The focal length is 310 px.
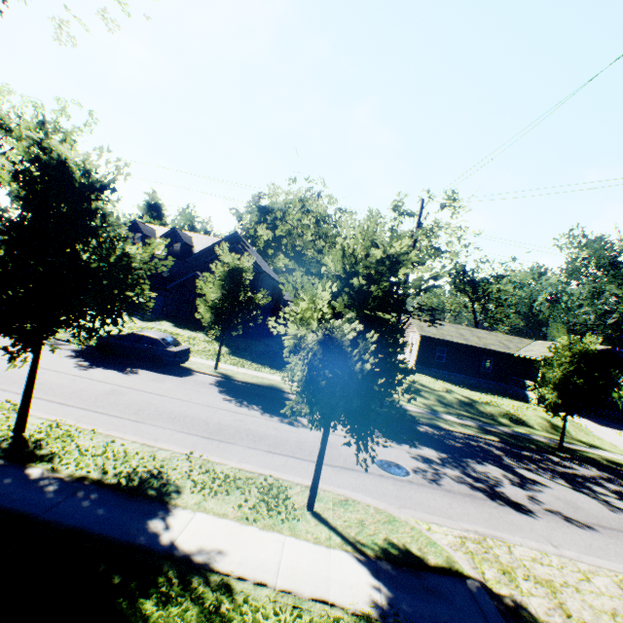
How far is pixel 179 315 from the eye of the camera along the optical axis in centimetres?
3397

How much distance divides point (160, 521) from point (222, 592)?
71.7 inches

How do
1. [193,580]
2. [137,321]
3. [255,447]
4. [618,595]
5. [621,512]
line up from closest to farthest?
[193,580], [618,595], [255,447], [621,512], [137,321]

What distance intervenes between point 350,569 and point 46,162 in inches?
385

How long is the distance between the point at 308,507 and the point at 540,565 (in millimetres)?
5107

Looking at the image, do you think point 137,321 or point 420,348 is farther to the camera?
point 420,348

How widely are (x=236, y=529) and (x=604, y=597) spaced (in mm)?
7245

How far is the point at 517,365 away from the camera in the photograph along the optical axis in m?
33.8

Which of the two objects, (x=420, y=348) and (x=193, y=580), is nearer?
(x=193, y=580)

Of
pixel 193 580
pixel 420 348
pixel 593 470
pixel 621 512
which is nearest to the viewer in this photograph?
pixel 193 580

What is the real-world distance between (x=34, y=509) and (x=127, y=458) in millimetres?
2067

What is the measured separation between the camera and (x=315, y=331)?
19.2 feet

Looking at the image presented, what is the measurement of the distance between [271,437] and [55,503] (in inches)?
235

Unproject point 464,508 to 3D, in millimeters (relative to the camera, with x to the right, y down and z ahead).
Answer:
(4137, 5320, 8406)

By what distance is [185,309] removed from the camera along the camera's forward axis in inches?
1336

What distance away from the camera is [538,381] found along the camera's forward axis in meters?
16.8

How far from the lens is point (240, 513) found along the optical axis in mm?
6184

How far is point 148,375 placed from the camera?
14672mm

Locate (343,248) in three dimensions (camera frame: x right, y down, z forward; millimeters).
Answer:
(654, -1298, 6438)

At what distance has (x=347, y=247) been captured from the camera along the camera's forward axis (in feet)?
21.4

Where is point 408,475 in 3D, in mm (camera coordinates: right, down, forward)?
(3027, 5126, 9734)

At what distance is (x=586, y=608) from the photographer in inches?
222

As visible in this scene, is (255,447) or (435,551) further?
(255,447)
